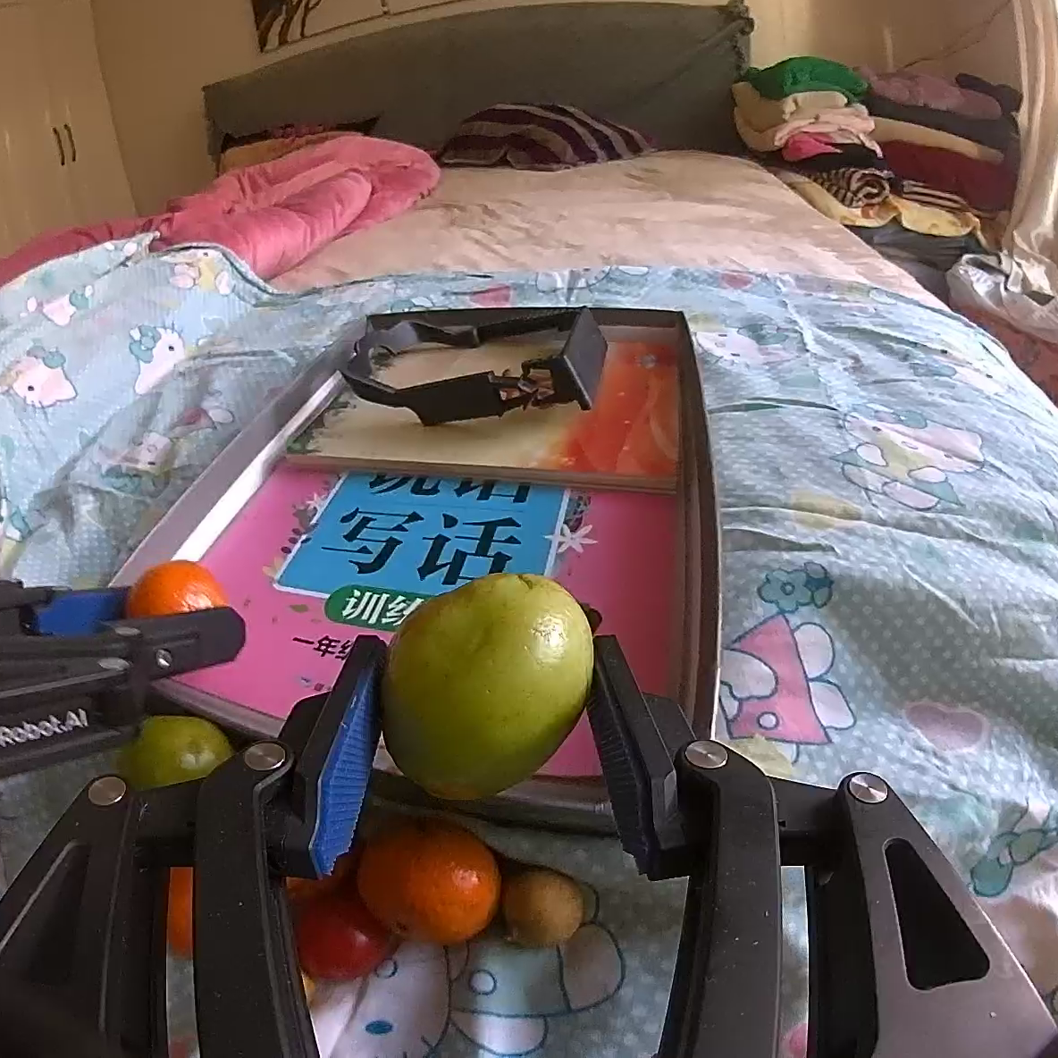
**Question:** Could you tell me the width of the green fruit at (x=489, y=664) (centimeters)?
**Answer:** Around 4.1 centimeters, I'd say.

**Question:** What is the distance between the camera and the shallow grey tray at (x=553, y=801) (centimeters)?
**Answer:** About 11.4 centimeters.

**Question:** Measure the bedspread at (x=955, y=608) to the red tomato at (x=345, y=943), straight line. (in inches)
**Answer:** My estimate is 9.3 inches.

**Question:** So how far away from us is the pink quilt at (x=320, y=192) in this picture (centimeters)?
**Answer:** Its depth is about 80.3 centimeters.

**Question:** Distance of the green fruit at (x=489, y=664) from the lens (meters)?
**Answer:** 0.097 meters from the camera.

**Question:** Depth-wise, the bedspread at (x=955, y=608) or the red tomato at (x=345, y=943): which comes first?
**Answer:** The red tomato is closest.

